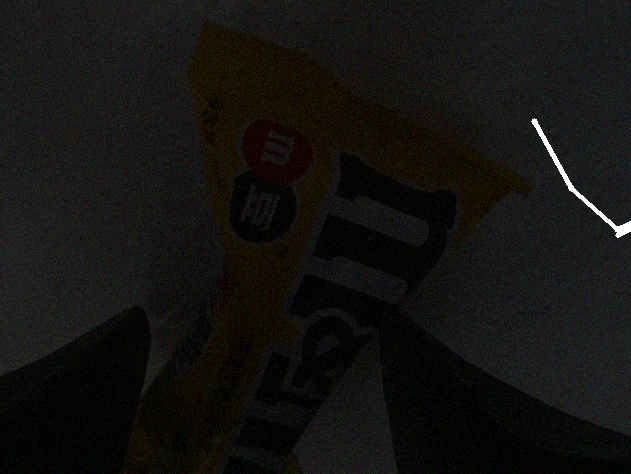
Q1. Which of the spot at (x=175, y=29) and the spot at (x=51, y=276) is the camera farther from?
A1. The spot at (x=51, y=276), it's more distant.

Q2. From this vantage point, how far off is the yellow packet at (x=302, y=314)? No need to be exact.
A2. About 11 cm.

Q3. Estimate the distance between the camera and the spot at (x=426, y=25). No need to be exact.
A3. About 12 cm.

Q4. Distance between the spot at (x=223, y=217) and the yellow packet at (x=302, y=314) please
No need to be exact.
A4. approx 2 cm

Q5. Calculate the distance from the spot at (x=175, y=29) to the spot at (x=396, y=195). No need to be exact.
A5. My estimate is 6 cm.

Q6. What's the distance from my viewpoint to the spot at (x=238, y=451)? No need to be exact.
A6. Depth: 11 cm.

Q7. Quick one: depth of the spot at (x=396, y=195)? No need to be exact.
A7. Its depth is about 10 cm.

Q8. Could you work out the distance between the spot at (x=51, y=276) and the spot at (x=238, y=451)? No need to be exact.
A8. About 7 cm.

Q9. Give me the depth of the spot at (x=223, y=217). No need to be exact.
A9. Roughly 10 cm.

